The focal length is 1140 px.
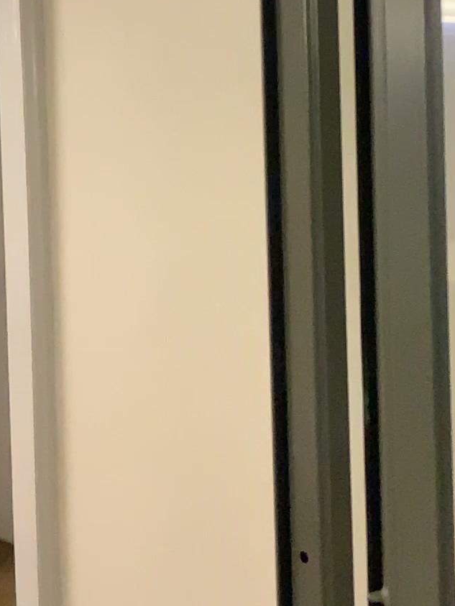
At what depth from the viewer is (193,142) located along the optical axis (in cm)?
266

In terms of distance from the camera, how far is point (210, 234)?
105 inches

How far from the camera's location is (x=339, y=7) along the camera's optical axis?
1148mm

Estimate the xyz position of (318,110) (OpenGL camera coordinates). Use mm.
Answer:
(96, 204, -1204)

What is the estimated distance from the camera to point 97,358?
299 cm

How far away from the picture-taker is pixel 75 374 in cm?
305

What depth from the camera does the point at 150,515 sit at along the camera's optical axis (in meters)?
2.94

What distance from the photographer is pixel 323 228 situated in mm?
1220

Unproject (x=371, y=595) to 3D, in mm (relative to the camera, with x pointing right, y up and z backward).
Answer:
(148, -294, -1204)

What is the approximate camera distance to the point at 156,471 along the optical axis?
291cm

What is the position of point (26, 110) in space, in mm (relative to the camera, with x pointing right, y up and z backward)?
(-528, 506, -3014)

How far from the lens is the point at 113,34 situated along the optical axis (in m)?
2.80
